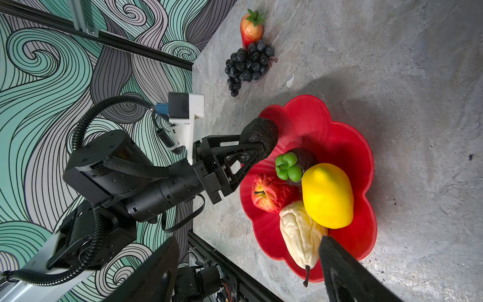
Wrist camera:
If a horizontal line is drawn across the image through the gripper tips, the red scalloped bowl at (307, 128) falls above it.
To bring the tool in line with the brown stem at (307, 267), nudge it right.
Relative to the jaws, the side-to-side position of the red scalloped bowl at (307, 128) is 4.0 inches right.
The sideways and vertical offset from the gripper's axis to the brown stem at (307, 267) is 3.0 inches right and 5.2 inches down.
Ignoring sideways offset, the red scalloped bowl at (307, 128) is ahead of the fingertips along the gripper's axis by 8.0 inches.
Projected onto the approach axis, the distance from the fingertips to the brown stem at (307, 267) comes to 2.5 inches.
